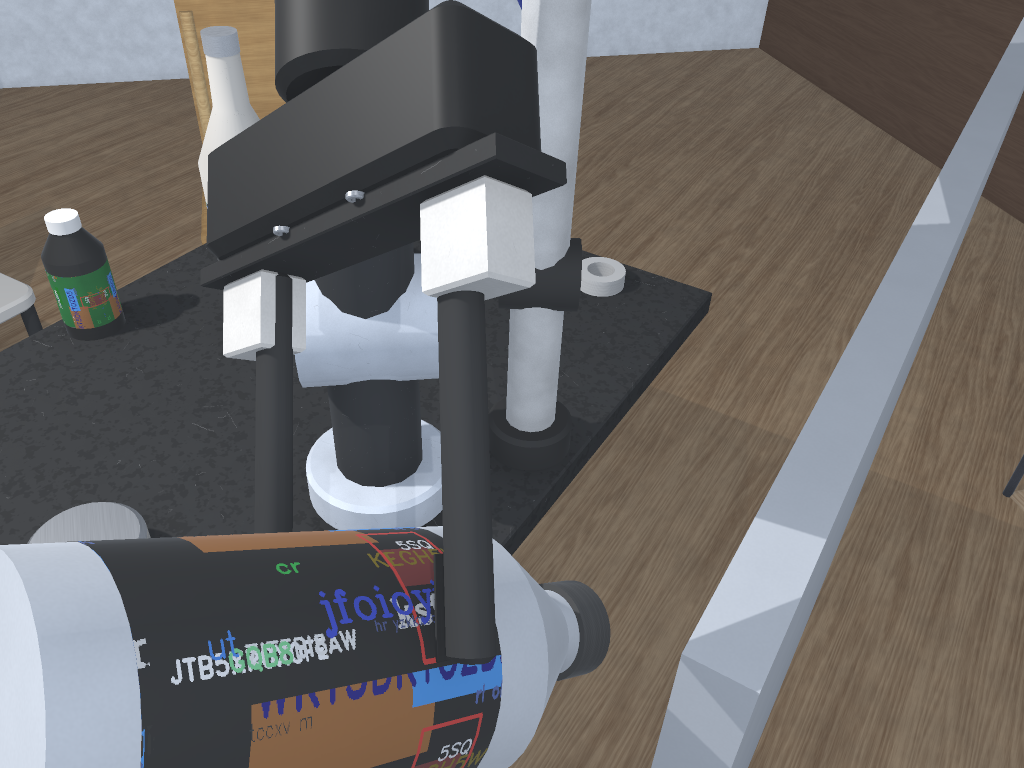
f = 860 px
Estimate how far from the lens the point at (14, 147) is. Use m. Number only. 3.22
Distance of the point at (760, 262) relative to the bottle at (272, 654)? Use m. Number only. 2.74
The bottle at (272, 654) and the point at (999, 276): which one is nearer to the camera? bottle at (272, 654)
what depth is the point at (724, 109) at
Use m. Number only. 3.77
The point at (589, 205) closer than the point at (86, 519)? no
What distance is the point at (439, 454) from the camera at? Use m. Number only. 0.71
